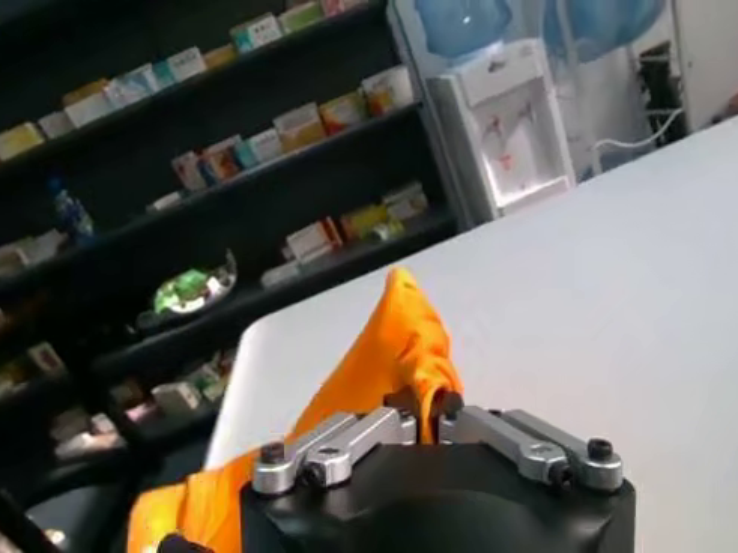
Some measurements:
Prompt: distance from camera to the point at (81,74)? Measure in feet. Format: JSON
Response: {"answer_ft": 5.3}

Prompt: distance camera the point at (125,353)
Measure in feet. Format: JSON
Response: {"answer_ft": 5.5}

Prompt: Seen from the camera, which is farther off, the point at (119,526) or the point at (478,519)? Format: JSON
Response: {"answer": "point at (119,526)"}

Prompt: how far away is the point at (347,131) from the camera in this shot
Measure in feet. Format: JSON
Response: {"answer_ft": 5.0}

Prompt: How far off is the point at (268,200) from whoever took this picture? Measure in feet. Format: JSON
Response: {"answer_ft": 5.9}

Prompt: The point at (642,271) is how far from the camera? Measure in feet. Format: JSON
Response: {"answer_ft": 1.3}

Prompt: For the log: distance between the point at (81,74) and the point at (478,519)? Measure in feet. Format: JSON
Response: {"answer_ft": 6.2}

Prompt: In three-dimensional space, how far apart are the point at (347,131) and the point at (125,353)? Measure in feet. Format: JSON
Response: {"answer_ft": 3.4}

